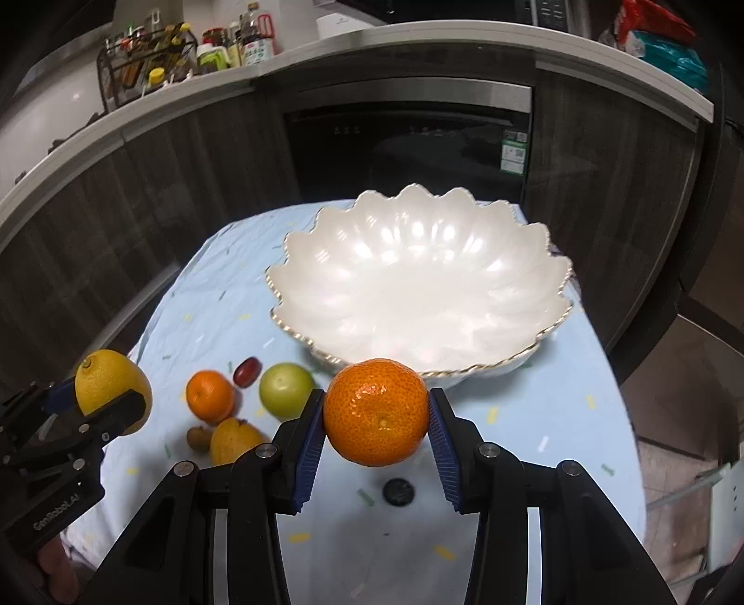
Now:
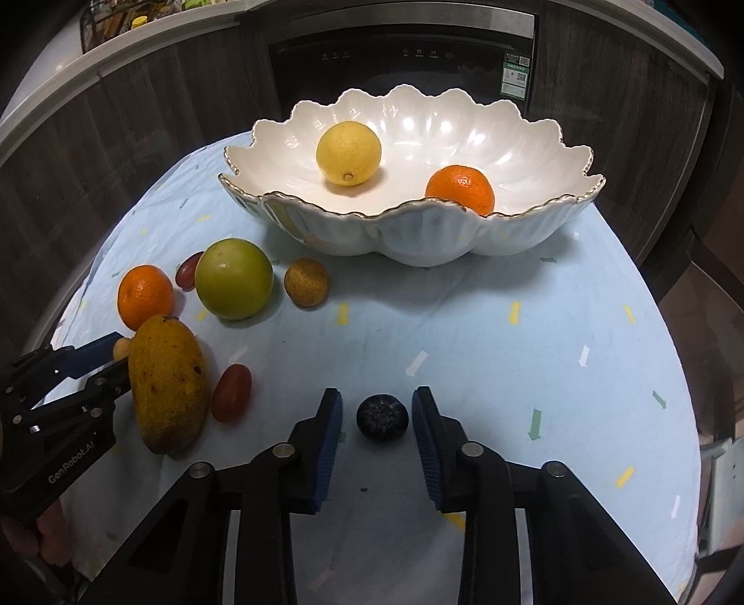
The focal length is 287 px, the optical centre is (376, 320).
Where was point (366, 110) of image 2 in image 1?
[381, 217]
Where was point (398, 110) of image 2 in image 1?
[409, 216]
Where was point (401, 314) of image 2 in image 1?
hidden
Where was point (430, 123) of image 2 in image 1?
[436, 229]
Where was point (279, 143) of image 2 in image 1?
[310, 257]
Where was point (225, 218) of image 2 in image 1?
[266, 321]
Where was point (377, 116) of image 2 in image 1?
[391, 222]
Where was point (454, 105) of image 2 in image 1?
[456, 207]
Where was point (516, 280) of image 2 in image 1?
[497, 387]
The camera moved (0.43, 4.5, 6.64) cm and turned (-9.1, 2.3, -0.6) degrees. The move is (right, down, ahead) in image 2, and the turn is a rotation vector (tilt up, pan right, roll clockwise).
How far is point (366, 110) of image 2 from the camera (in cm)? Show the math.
Same point in image 1: (381, 217)
Lens distortion: too large to triangulate
Estimated depth ≈ 25.4 cm
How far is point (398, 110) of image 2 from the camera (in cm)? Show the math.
Same point in image 1: (409, 216)
Lens distortion: too large to triangulate
Estimated depth ≈ 25.6 cm
